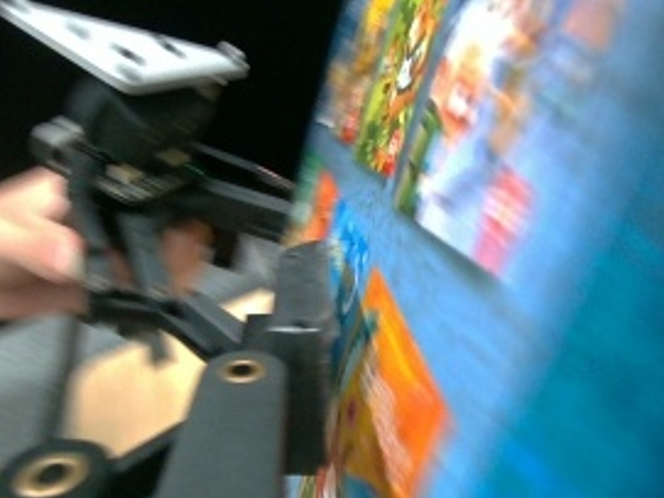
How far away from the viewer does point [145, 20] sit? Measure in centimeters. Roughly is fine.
Approximately 101 centimeters.
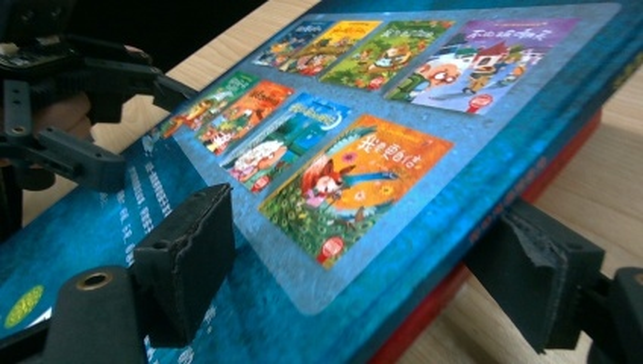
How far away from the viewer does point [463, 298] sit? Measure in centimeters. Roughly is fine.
Approximately 13 centimeters.
